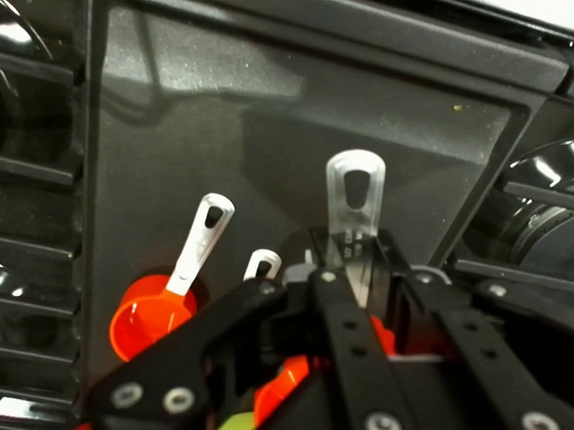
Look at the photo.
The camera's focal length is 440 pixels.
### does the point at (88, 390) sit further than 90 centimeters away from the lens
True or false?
false

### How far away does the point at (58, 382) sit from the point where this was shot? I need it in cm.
38.0

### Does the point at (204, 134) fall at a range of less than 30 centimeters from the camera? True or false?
true

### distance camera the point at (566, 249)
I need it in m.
0.321

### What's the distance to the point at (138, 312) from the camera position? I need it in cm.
30.1

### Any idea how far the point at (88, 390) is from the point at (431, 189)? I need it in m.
0.321

